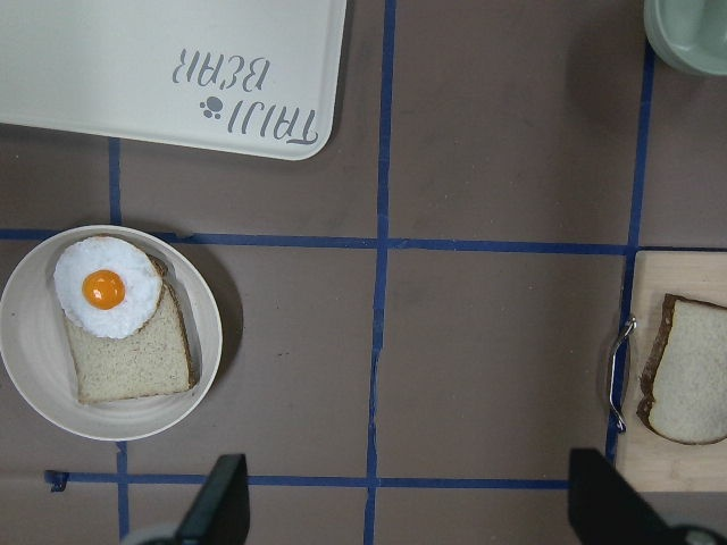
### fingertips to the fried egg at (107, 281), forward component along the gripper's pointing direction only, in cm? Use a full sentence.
The along-axis distance from the fingertips to the fried egg at (107, 281) works out to 31 centimetres.

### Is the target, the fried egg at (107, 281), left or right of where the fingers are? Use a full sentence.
In this image, the fried egg at (107, 281) sits on the gripper's left.

